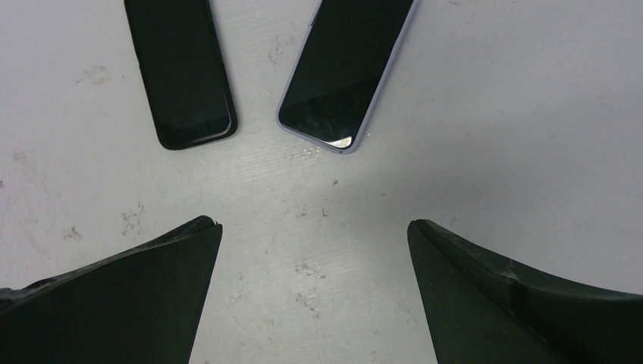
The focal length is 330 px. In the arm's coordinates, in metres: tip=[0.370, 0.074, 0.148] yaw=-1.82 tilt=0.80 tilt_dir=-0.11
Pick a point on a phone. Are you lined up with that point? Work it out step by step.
Phone: pixel (177, 48)
Where the gripper would land, going straight down: (338, 188)
Error right in the picture ≈ -0.143 m
Error up in the picture ≈ 0.124 m
Picture right, in the arm's axes = (cos(yaw), sin(yaw)) = (cos(-1.82), sin(-1.82)) = (-0.247, -0.969)
Picture up, in the arm's axes = (-sin(yaw), cos(yaw)) = (0.969, -0.247)
Move = error right × picture right + error up × picture up = -0.143 × (-0.247, -0.969) + 0.124 × (0.969, -0.247) = (0.155, 0.108) m
New position = tip + move = (0.370, 0.074) + (0.155, 0.108) = (0.525, 0.182) m
Distance to move = √(0.155² + 0.108²) = 0.189 m
Lined up (within 0.02 m)? 0.189 ≥ 0.02, so no
